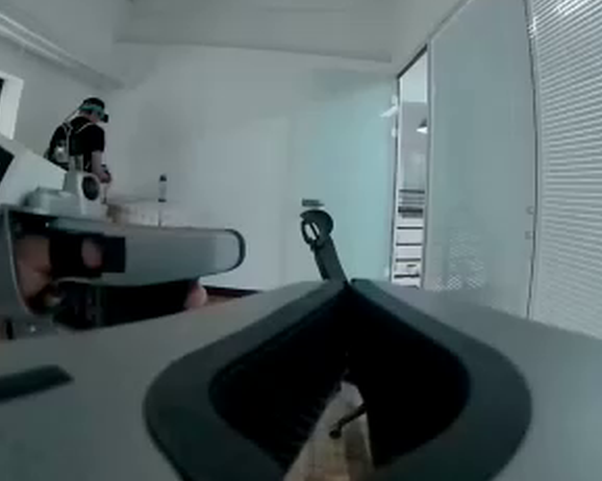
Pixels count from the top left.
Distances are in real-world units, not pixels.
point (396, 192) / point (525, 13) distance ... 229 centimetres.
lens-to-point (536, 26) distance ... 82 centimetres.
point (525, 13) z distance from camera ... 86 centimetres.
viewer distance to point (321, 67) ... 290 centimetres.
